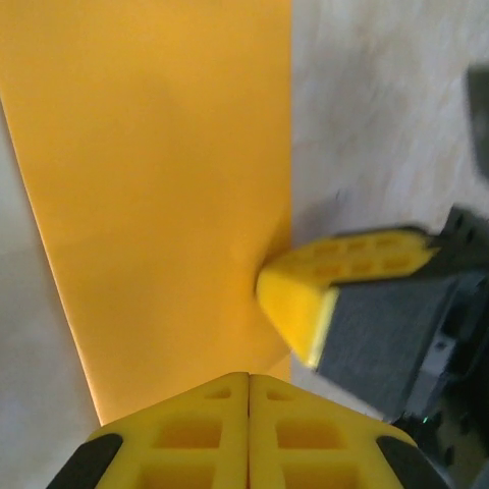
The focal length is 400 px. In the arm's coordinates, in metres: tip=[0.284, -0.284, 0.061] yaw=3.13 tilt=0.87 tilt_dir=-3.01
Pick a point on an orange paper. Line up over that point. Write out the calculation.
Orange paper: at (147, 107)
Going straight down, the gripper lands at: (132, 325)
Gap right in the picture ≈ 0.009 m
Gap up in the picture ≈ 0.063 m
Picture right, in the arm's axes = (cos(yaw), sin(yaw)) = (cos(3.13), sin(3.13)) = (-1.000, 0.012)
Picture up, in the arm's axes = (-sin(yaw), cos(yaw)) = (-0.012, -1.000)
Move = gap right × picture right + gap up × picture up = 0.009 × (-1.000, 0.012) + 0.063 × (-0.012, -1.000) = (-0.010, -0.063) m
Goal = tip + move = (0.284, -0.284) + (-0.010, -0.063) = (0.274, -0.347) m
Distance to move = √((-0.010)² + (-0.063)²) = 0.064 m
Lined up already (within 0.02 m)? 0.064 ≥ 0.02, so no
